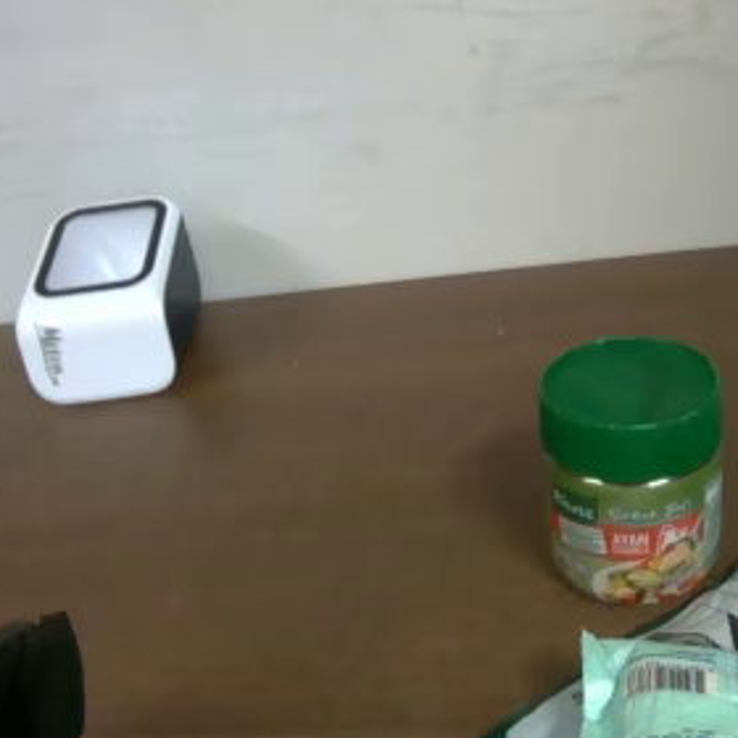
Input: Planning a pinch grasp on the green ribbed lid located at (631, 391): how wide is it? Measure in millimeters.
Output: Around 61 millimeters.
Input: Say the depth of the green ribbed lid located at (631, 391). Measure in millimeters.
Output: Around 300 millimeters.
